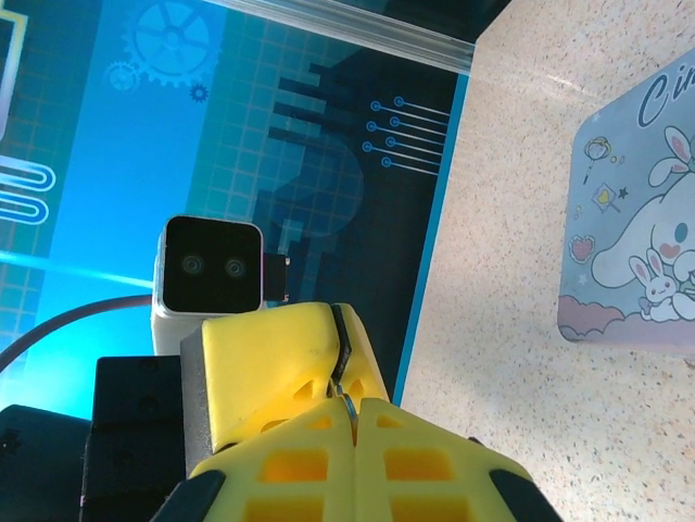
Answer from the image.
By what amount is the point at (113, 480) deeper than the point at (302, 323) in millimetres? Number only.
29
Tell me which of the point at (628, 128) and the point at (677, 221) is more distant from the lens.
point at (628, 128)
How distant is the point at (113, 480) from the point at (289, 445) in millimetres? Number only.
92
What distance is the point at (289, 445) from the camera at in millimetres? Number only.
72
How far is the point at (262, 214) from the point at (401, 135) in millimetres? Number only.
281
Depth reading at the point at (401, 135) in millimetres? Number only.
753
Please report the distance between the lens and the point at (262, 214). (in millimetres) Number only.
721
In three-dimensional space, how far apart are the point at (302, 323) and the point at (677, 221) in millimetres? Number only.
164
